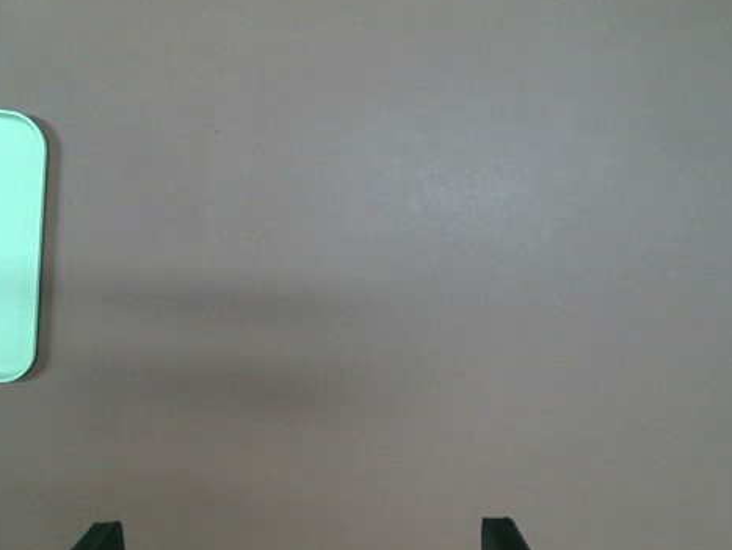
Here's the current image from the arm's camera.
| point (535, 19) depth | 57.6 centimetres |
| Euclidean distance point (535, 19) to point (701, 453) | 45.4 centimetres |
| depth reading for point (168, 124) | 58.0 centimetres |
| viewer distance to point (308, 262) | 59.1 centimetres |
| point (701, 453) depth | 60.8 centimetres |
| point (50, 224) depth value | 58.6 centimetres |
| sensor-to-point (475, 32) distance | 57.6 centimetres |
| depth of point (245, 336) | 59.6 centimetres |
